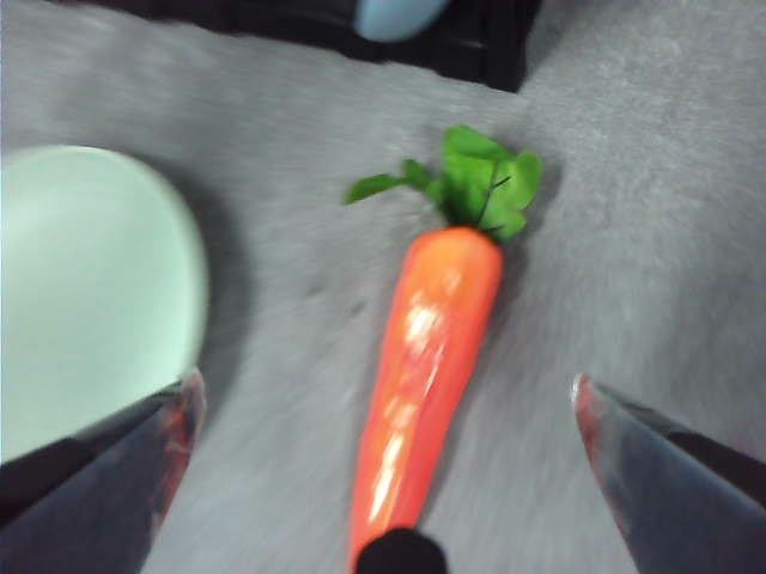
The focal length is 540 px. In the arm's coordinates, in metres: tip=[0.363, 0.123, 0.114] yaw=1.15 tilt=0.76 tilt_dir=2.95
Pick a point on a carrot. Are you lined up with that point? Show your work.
Carrot: pixel (445, 293)
Where the gripper would land, going straight down: (430, 422)
Error right in the image ≈ 0.008 m
Error up in the image ≈ 0.046 m
Image right, in the arm's axes = (cos(yaw), sin(yaw)) = (cos(1.15), sin(1.15)) = (0.408, 0.913)
Image up, in the arm's axes = (-sin(yaw), cos(yaw)) = (-0.913, 0.408)
Move = error right × image right + error up × image up = 0.008 × (0.408, 0.913) + 0.046 × (-0.913, 0.408) = (-0.039, 0.026) m
Target = tip + move = (0.363, 0.123) + (-0.039, 0.026) = (0.324, 0.149) m
Length of the move = √((-0.039)² + 0.026²) = 0.047 m
Lined up (within 0.02 m)? 0.047 ≥ 0.02, so no
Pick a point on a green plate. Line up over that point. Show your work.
Green plate: pixel (104, 269)
Where the gripper would land, going straight down: (430, 422)
Error right in the image ≈ -0.173 m
Error up in the image ≈ 0.083 m
Image right, in the arm's axes = (cos(yaw), sin(yaw)) = (cos(1.15), sin(1.15)) = (0.408, 0.913)
Image up, in the arm's axes = (-sin(yaw), cos(yaw)) = (-0.913, 0.408)
Move = error right × image right + error up × image up = -0.173 × (0.408, 0.913) + 0.083 × (-0.913, 0.408) = (-0.146, -0.124) m
Target = tip + move = (0.363, 0.123) + (-0.146, -0.124) = (0.217, -0.001) m
Length of the move = √((-0.146)² + (-0.124)²) = 0.192 m
Lined up before the move (within 0.02 m)? 0.192 ≥ 0.02, so no
